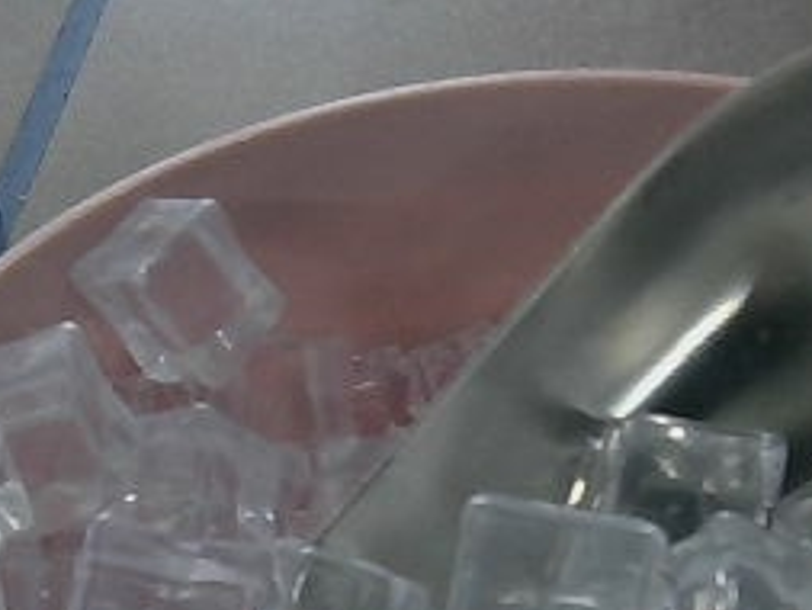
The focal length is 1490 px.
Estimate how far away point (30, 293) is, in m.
0.23
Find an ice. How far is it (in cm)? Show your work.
Pixel: (171, 277)
Edge pixels: (125, 219), (239, 358)
Size in pixels = √((239 - 125)² + (358 - 219)²) = 180 px
True size ≈ 2.9 cm
Distance = focal length · true size / size in pixels = 1490 · 2.9 / 180 = 24.0 cm
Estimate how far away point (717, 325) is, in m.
0.21
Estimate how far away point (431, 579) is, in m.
0.20
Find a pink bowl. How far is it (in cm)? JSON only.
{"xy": [406, 213], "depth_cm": 26.5}
